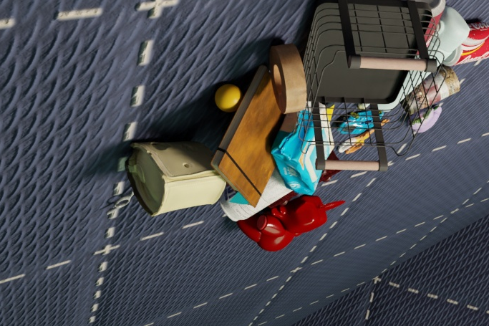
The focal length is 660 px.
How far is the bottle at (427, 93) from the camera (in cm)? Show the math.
Opposite edges: (402, 105), (456, 75)
Actual span across the view: about 11.7 cm
Span in the image = sqrt((456 - 402)^2 + (105 - 75)^2) = 62 px
Distance from the camera = focal length * actual span / span in the image = 660 * 11.7 / 62 = 124.5 cm
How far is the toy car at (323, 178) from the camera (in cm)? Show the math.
Opposite edges: (269, 206), (334, 151)
Actual span across the view: about 17.0 cm
Span in the image = sqrt((334 - 269)^2 + (206 - 151)^2) = 85 px
Distance from the camera = focal length * actual span / span in the image = 660 * 17.0 / 85 = 132.0 cm
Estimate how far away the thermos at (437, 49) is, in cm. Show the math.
Opposite edges: (456, 10), (387, 111)
Actual span across the view: about 20.0 cm
Span in the image = sqrt((456 - 387)^2 + (111 - 10)^2) = 122 px
Distance from the camera = focal length * actual span / span in the image = 660 * 20.0 / 122 = 108.2 cm
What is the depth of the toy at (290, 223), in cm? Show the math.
Opposite edges: (253, 241), (342, 201)
Actual span across the view: about 21.1 cm
Span in the image = sqrt((342 - 253)^2 + (241 - 201)^2) = 98 px
Distance from the camera = focal length * actual span / span in the image = 660 * 21.1 / 98 = 142.1 cm
